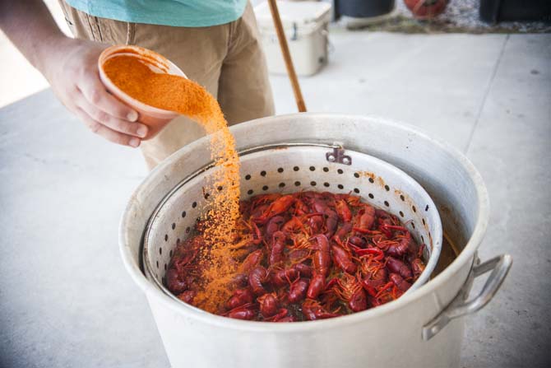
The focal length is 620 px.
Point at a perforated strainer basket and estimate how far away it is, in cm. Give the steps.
Position in the image: (289, 180)
Opposite edges: (153, 212), (422, 188)
Size in pixels = √((422 − 153)² + (212 − 188)²) = 270 px
Real size ≈ 37.6 cm
Depth = focal length × real size ÷ size in pixels = 620 × 37.6 ÷ 270 = 86.3 cm
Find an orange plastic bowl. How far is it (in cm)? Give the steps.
Position in the image: (141, 108)
Opposite edges: (122, 46), (162, 128)
Size in pixels = √((162 − 122)² + (128 − 46)²) = 91 px
Real size ≈ 10.8 cm
Depth = focal length × real size ÷ size in pixels = 620 × 10.8 ÷ 91 = 73.6 cm
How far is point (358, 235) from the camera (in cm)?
87.0
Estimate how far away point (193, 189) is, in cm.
84.1
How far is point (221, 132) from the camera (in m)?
0.804
